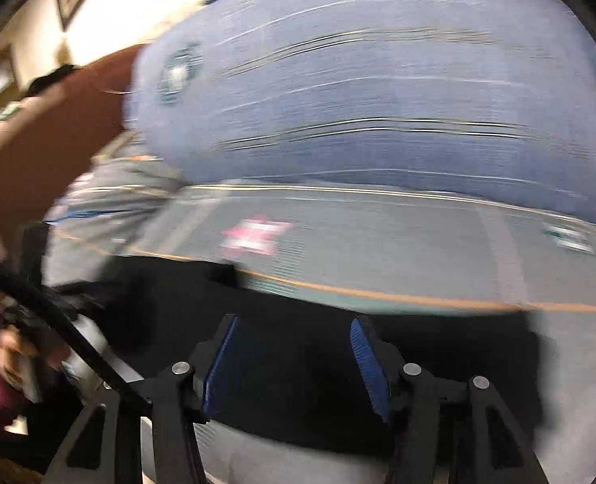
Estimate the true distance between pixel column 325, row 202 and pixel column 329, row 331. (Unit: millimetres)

215 millimetres

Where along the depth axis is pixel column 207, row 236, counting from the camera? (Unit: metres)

0.368 metres

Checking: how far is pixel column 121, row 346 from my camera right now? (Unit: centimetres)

23.2 centimetres

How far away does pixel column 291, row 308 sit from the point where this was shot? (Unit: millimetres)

211 millimetres

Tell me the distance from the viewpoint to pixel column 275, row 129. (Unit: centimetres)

41.4 centimetres

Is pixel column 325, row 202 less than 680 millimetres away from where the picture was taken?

yes

